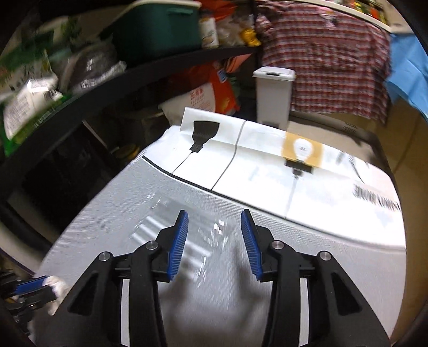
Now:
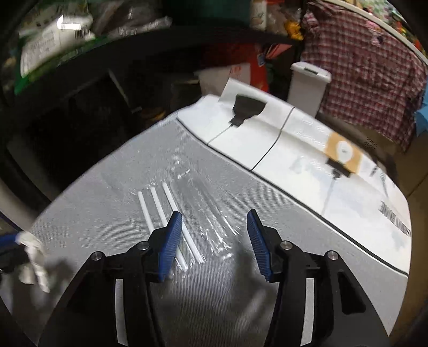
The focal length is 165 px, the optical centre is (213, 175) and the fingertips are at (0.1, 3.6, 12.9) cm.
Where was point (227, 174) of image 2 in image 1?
[190, 198]
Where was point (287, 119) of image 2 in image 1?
[240, 133]
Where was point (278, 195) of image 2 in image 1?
[237, 208]
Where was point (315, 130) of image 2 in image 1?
[269, 136]
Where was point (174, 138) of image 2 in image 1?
[143, 174]
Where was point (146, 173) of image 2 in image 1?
[125, 208]
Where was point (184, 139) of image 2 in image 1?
[152, 174]
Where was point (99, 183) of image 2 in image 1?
[89, 223]
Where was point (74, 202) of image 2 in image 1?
[71, 241]
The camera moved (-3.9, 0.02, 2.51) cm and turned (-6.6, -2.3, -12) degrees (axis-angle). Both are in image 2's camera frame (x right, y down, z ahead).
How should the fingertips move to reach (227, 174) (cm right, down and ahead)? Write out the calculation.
Match in image 1: (190, 198)
Lens distortion: small
Corrected for the turn = (190, 198) rotated by (6.6, 2.3, 12) degrees = (195, 174)
Parallax in x = 195 - 227 = -32 px
Pixels from centre = 195 - 213 = -18 px
Depth = (focal length × move right - pixels from centre × move ahead) / parallax = (165 × (-3.9) - (-18) × 2.51) / (-32) = (-643.5 - (-45.18)) / (-32) = -598.32 / (-32) = 18.7 cm
Right of the camera = (x - centre x) × depth / focal length = (227 - 213) × 18.7 / 165 = 1.6 cm
Down from the camera = (y - centre y) × depth / focal length = (174 - 175) × 18.7 / 165 = -0.1 cm
Offset = (right, down, depth) - fingertips = (1.6, -0.1, 18.7) - (0.1, 3.6, 12.9) = (1.5, -3.7, 5.8) cm
Is that point where the fingertips would close? no
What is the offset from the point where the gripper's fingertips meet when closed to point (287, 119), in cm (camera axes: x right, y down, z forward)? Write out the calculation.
Match in image 1: (240, 133)
Lens distortion: too large to triangulate
Depth by eye ≈ 20.9 cm
Right of the camera ≈ 10.6 cm
Down from the camera ≈ -8.0 cm
Offset = (right, down, depth) - fingertips = (10.6, -8.0, 20.9) - (0.1, 3.6, 12.9) = (10.5, -11.6, 8.0) cm
Is that point where the fingertips would close? no
